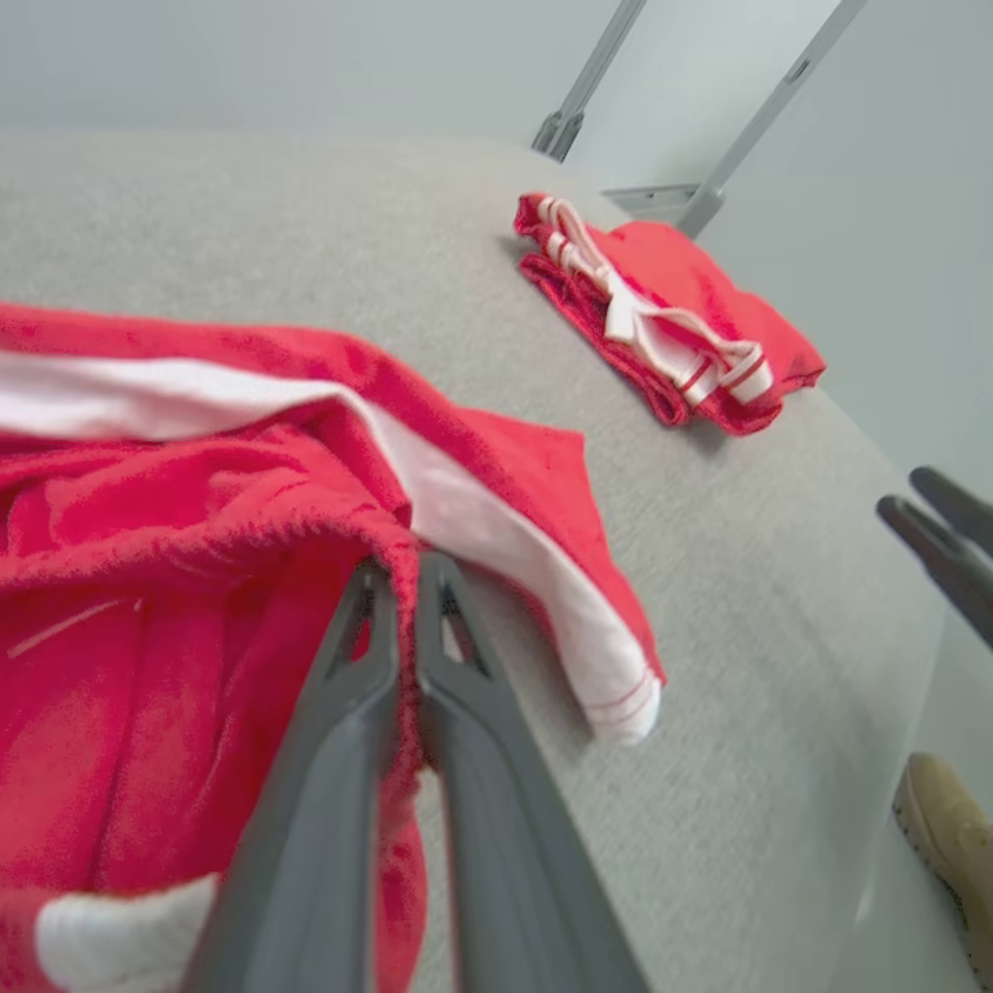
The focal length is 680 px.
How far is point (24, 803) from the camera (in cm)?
13.4
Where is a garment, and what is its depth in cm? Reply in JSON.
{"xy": [693, 339], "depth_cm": 36.0}
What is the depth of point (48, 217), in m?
0.255
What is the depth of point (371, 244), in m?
0.338
